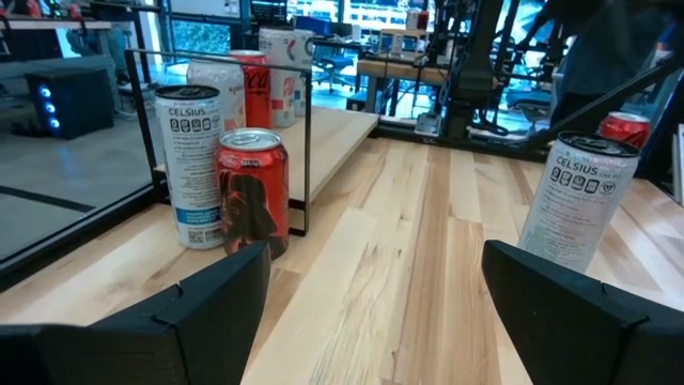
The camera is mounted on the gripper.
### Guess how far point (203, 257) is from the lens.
The camera is separated from point (203, 257) by 0.36 m.

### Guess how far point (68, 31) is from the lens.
The camera is separated from point (68, 31) by 3.04 m.

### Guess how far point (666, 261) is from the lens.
The camera is separated from point (666, 261) by 0.44 m.

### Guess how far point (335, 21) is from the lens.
The camera is separated from point (335, 21) by 3.19 m.

